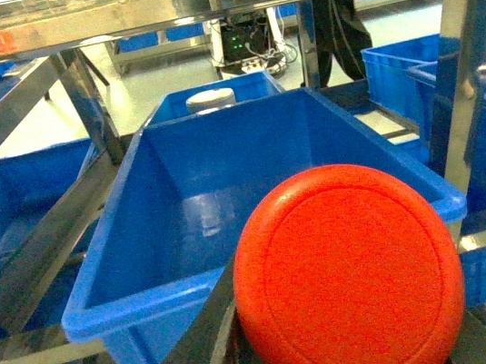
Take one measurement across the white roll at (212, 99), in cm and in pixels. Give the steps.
Real span ≈ 13.8 cm
Edge pixels: (186, 106), (234, 94)
Span in pixels = √((234 - 186)² + (106 - 94)²) = 49 px
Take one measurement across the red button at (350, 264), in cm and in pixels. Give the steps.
Real span ≈ 4.0 cm
Edge pixels: (234, 264), (460, 264)
Span in pixels = 460 - 234 = 226 px
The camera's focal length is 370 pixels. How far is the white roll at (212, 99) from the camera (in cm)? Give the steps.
Depth = focal length · real span / span in pixels = 370 · 13.8 / 49 = 104.2 cm
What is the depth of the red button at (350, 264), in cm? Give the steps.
Depth = focal length · real span / span in pixels = 370 · 4.0 / 226 = 6.5 cm
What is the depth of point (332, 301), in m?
0.061
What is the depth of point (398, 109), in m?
1.009
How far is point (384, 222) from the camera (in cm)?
6.3
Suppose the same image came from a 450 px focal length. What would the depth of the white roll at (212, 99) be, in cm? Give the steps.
Depth = focal length · real span / span in pixels = 450 · 13.8 / 49 = 126.7 cm
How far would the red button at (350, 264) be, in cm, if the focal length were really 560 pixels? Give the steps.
Depth = focal length · real span / span in pixels = 560 · 4.0 / 226 = 9.9 cm
